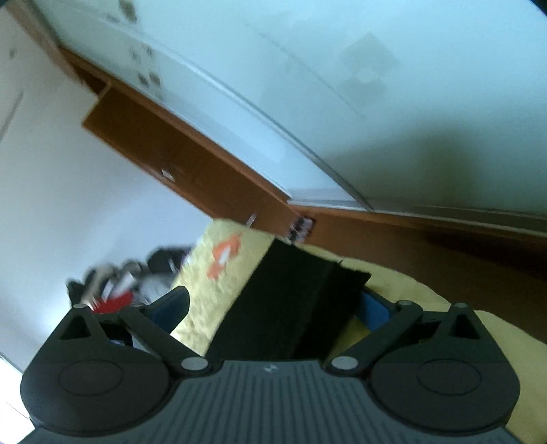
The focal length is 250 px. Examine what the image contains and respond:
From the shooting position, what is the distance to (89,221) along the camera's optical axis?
2037 millimetres

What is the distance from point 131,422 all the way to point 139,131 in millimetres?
2562

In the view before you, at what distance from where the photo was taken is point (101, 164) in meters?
2.022

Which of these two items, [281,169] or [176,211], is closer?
[281,169]

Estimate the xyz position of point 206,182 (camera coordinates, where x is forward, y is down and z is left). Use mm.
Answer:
(2315, -433, 615)

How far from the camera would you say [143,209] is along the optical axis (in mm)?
2202

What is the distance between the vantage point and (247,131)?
2.932 feet

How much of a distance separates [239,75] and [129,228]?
210.1 cm

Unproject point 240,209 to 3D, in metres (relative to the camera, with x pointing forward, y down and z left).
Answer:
(2.445, -0.189, 0.300)

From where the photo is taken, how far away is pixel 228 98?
2.338ft

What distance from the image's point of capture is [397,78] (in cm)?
30.6

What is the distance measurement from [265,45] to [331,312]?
0.488 m

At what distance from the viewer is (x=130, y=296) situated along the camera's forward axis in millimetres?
1861

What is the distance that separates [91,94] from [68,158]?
707mm

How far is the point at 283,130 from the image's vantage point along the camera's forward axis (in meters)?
0.731

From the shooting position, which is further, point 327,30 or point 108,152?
point 108,152

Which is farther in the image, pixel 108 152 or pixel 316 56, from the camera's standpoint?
pixel 108 152

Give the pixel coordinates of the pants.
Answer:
[291,301]
